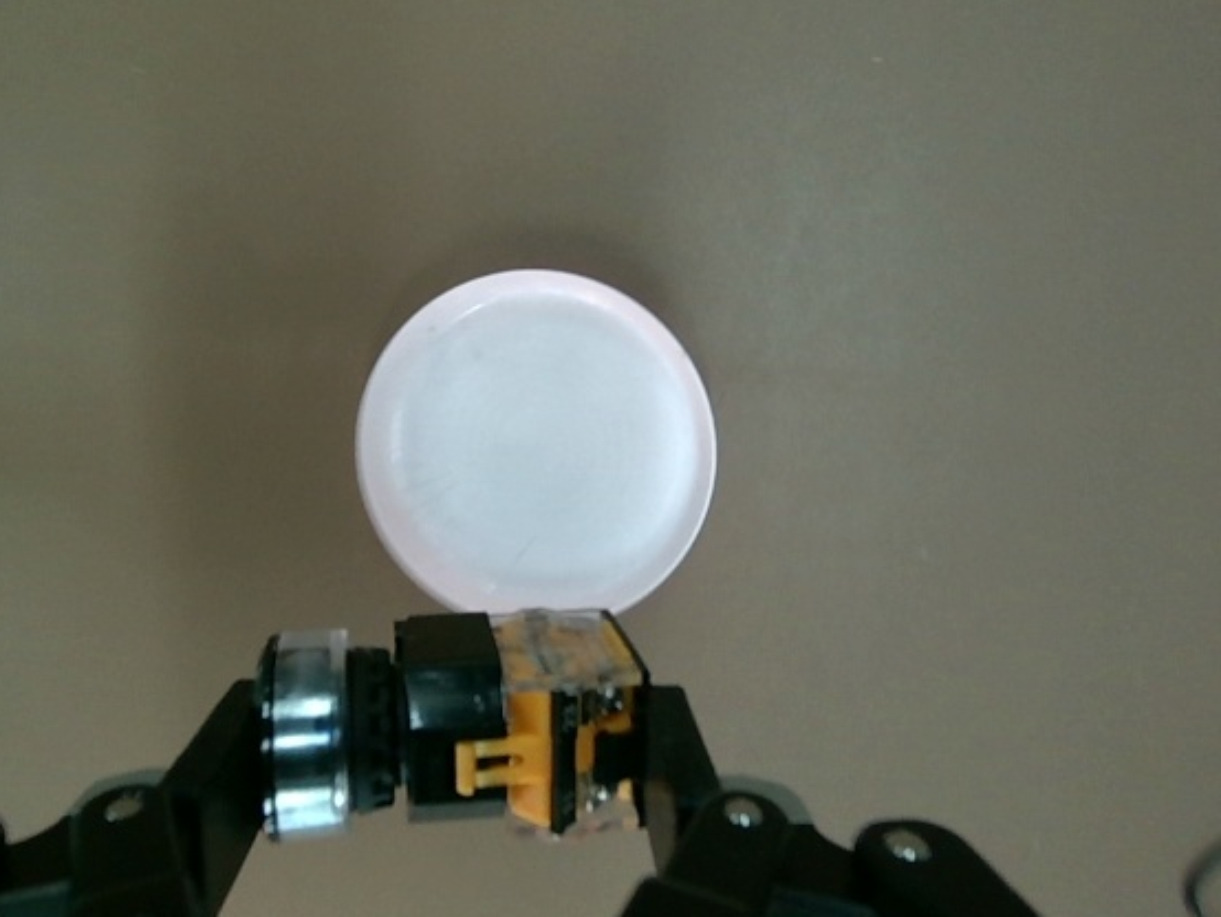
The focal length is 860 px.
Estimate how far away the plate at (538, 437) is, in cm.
45.0
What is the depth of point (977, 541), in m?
0.418
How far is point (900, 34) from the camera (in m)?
0.399
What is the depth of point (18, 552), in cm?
52.4
